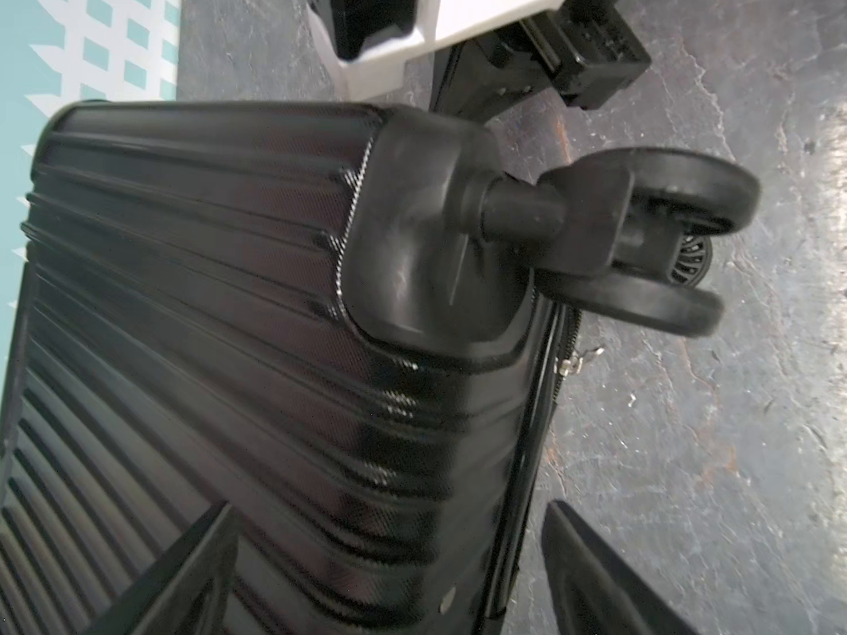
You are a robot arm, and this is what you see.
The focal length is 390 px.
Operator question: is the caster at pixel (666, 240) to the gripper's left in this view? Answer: no
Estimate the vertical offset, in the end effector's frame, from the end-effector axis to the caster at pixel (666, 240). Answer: 54 millimetres up
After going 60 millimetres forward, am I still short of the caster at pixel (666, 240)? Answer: no
